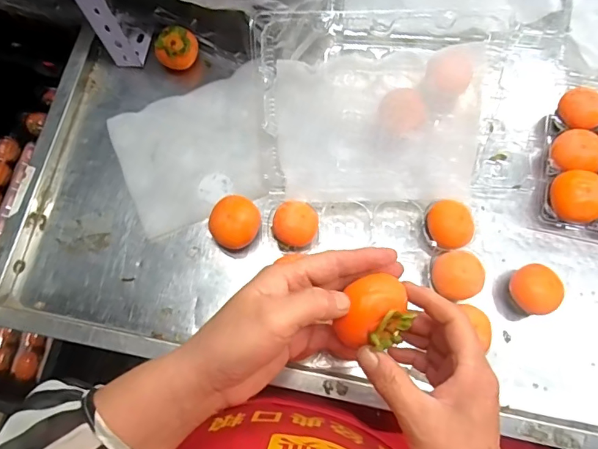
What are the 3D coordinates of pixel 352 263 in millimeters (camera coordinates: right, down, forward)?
(37, 27, 313)

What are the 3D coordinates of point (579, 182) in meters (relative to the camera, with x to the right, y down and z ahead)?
(0.286, -0.043, 0.470)

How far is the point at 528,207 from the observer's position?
0.505 metres

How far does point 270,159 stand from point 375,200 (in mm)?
117

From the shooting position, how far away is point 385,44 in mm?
537

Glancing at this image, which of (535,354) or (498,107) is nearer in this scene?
(535,354)

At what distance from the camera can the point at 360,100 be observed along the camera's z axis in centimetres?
53.2

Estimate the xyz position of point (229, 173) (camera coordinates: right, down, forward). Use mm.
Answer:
(-78, -57, 513)

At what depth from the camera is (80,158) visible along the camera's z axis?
51.9 centimetres

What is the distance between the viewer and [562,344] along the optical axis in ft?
1.521

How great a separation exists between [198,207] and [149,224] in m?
0.056

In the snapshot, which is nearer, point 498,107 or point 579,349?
point 579,349

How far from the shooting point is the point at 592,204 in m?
0.463

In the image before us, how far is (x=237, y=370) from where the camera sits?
0.272 m

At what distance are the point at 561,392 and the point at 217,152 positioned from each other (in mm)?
431

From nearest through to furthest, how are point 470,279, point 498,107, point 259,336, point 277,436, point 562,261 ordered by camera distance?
point 259,336, point 277,436, point 470,279, point 562,261, point 498,107

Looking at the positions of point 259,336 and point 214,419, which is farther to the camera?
point 214,419

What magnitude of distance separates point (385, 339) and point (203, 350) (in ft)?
0.422

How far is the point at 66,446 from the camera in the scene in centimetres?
26.2

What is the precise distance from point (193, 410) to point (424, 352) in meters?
0.180

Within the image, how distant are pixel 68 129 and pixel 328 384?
0.399 metres

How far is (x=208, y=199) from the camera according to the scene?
50.7 centimetres

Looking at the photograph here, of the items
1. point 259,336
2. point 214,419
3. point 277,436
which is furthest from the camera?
point 214,419
